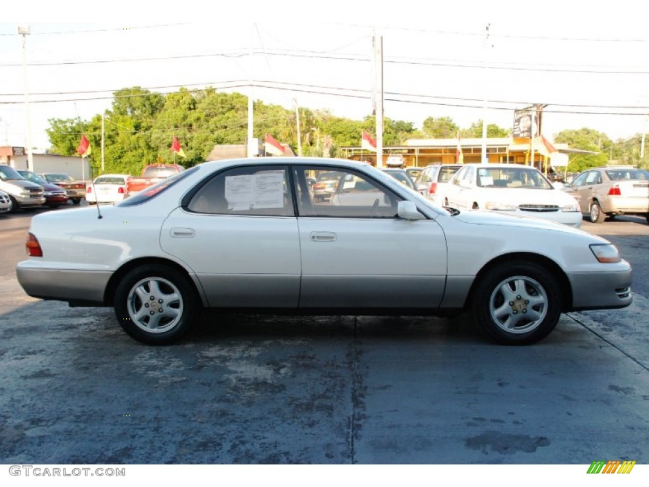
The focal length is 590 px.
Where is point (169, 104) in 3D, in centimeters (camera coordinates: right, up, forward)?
(-1821, 1625, 6898)

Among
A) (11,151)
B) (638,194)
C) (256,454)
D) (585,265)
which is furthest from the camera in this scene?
(11,151)

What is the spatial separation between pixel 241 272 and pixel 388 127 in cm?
7419

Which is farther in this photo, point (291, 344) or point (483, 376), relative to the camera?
point (291, 344)

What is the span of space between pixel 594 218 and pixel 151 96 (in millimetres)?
67486

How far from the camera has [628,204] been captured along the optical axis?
1556 cm

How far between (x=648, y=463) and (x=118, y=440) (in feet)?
9.36

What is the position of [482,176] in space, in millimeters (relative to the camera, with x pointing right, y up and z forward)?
(3263, 1389, 12168)

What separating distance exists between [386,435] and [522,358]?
5.95 feet

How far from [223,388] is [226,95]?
218ft

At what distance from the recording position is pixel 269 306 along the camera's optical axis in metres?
4.88

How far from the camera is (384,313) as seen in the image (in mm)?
4895

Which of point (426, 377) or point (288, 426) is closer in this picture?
point (288, 426)

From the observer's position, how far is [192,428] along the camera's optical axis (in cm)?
345

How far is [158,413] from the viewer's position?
366 cm

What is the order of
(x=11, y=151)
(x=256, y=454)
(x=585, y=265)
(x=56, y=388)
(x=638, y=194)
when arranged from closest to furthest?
(x=256, y=454), (x=56, y=388), (x=585, y=265), (x=638, y=194), (x=11, y=151)

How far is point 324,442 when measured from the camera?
329 cm

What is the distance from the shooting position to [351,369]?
14.5 feet

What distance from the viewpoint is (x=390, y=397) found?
3917 millimetres

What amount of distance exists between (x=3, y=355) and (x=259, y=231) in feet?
7.60

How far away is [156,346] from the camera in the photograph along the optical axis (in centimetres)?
496

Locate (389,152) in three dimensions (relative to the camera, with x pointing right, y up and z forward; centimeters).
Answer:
(604, 841, 5441)

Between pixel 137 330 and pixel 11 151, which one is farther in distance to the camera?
pixel 11 151
